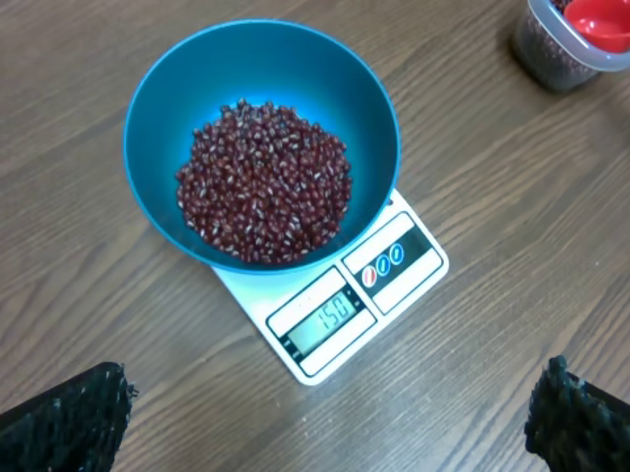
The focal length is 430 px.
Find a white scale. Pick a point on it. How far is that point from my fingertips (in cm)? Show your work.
Where the fingertips would meet: at (333, 388), depth ~ 9.5 cm
White scale: at (319, 308), depth ~ 32.2 cm
Forward = object depth - fingertip depth = 32.2 - 9.5 = 22.7 cm
Right of the fingertips ~ -1.3 cm
Down from the fingertips ~ 2.0 cm
Distance = sqrt(forward**2 + right**2 + down**2) = sqrt(22.7**2 + (-1.3)**2 + 2.0**2) = 22.8 cm
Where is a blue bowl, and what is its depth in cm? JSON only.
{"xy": [259, 60], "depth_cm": 30.3}
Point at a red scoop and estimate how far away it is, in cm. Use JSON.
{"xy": [608, 20], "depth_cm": 38.3}
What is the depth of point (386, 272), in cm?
33.5
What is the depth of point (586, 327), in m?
0.364
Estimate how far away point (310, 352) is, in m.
0.316
